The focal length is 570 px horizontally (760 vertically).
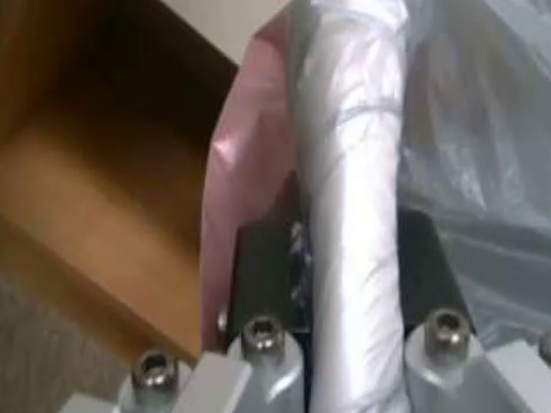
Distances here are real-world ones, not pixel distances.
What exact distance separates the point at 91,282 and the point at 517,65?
42.5cm

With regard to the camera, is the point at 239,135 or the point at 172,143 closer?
the point at 239,135

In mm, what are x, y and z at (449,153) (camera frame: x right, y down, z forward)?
(52, -12, 167)

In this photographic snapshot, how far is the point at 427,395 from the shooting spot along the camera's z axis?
0.099 m

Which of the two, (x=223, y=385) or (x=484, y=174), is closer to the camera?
(x=223, y=385)

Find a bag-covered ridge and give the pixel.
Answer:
(348, 201)

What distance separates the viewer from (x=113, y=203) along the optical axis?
553 mm

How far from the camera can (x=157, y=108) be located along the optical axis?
2.143ft

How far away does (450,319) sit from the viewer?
0.345ft

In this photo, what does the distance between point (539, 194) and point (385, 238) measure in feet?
0.279

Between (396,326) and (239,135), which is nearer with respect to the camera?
(396,326)

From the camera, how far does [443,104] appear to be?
162 millimetres

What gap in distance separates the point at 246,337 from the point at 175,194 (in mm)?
510

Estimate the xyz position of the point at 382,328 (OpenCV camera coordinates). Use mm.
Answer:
(19, 17, 103)

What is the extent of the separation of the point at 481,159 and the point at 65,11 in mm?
416

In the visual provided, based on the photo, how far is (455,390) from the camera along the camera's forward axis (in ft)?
0.317

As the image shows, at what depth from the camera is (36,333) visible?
0.524 m

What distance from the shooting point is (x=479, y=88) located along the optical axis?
15.8cm
